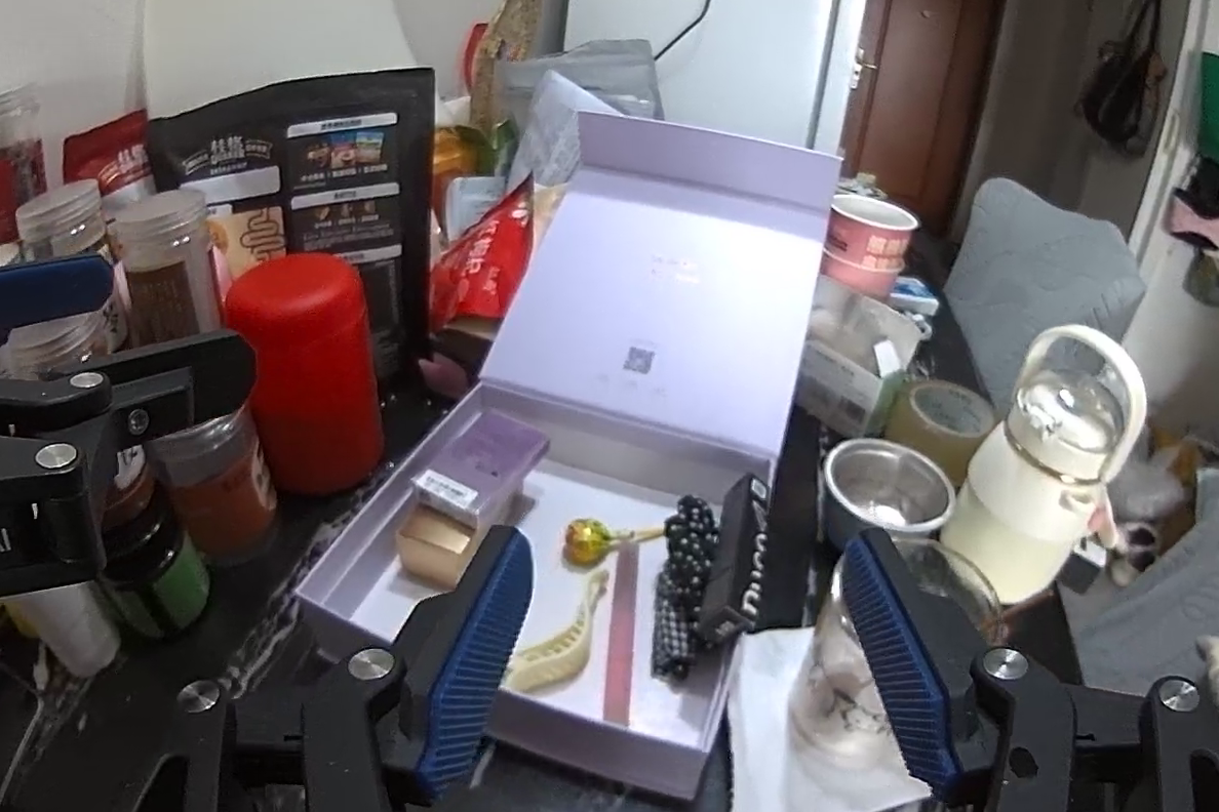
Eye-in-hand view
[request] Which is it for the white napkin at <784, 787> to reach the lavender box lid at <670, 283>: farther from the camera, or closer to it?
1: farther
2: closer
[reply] 1
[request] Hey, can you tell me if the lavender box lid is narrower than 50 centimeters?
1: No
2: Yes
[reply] 2
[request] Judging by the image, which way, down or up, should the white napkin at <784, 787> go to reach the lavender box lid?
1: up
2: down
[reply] 1
